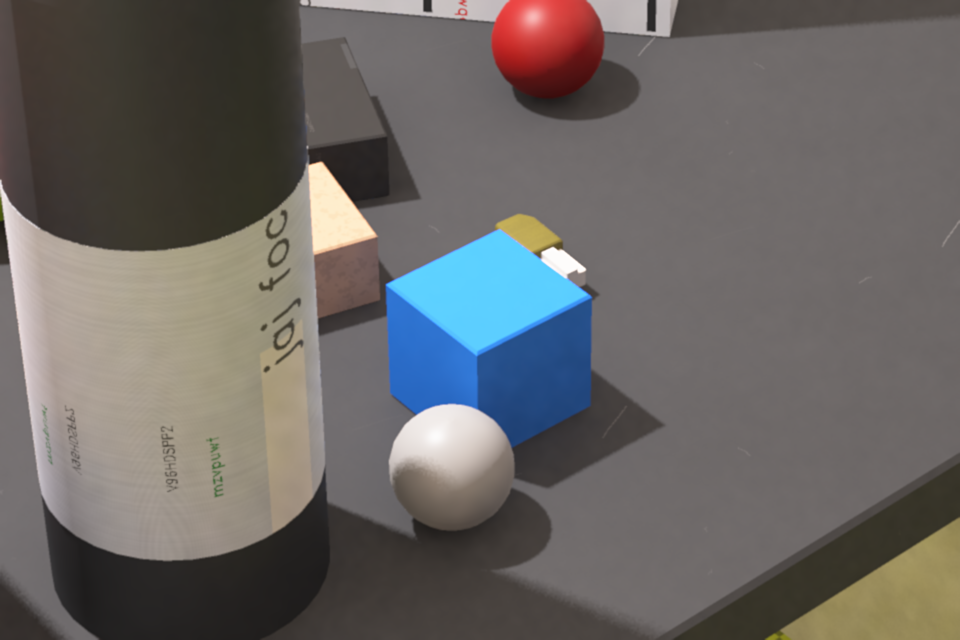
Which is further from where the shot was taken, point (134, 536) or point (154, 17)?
point (134, 536)

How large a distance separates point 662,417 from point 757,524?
0.060 metres

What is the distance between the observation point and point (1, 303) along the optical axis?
3.579 feet

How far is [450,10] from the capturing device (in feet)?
4.029

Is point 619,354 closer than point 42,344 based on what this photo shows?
No

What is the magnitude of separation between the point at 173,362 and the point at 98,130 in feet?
0.265

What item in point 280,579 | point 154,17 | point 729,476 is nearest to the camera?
point 154,17

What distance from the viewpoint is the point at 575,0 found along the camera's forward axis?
3.825 ft

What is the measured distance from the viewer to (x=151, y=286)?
2.833 ft

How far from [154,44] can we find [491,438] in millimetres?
214

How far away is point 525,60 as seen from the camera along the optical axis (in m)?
1.161

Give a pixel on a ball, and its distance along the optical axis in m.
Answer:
(451,467), 0.969 m

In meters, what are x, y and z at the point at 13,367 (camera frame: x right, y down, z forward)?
(-0.159, 0.016, 1.063)

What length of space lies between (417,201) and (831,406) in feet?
0.602

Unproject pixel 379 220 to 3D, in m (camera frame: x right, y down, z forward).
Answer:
(-0.036, -0.036, 1.127)

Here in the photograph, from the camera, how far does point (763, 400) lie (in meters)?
1.045

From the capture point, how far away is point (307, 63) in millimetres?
1157

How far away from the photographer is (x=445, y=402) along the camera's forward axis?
3.346ft
